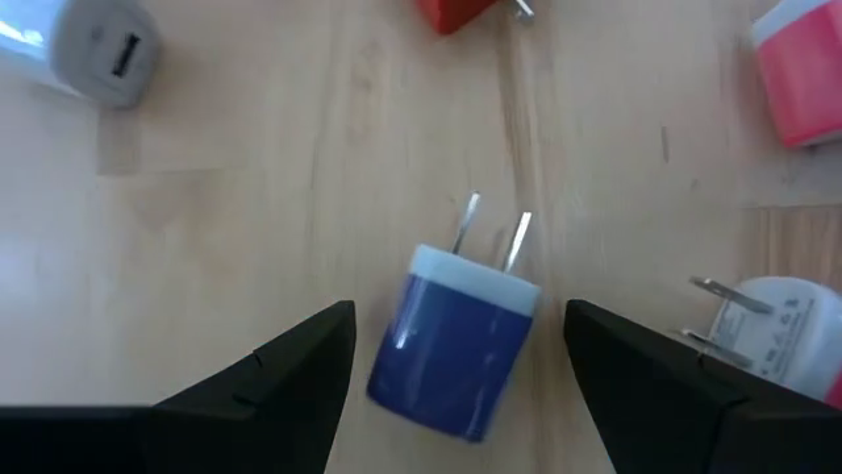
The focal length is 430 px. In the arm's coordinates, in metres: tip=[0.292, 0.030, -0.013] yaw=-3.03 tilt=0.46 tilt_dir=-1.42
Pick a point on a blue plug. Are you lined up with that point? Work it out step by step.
Blue plug: pixel (453, 339)
Going straight down, the gripper lands at: (464, 315)
Gap right in the picture ≈ -0.004 m
Gap up in the picture ≈ -0.003 m
Picture right, in the arm's axes = (cos(yaw), sin(yaw)) = (cos(-3.03), sin(-3.03)) = (-0.994, -0.111)
Picture up, in the arm's axes = (-sin(yaw), cos(yaw)) = (0.111, -0.994)
Move = gap right × picture right + gap up × picture up = -0.004 × (-0.994, -0.111) + (-0.003) × (0.111, -0.994) = (0.004, 0.003) m
New position = tip + move = (0.292, 0.030) + (0.004, 0.003) = (0.296, 0.033) m
Length of the move = √(0.004² + 0.003²) = 0.005 m
Lined up (within 0.02 m)? 0.005 < 0.02, so yes
